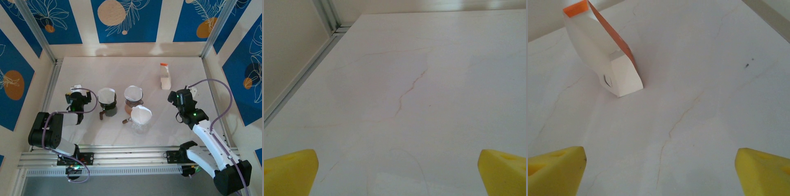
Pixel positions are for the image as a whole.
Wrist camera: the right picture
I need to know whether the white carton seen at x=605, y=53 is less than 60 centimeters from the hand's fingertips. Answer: yes
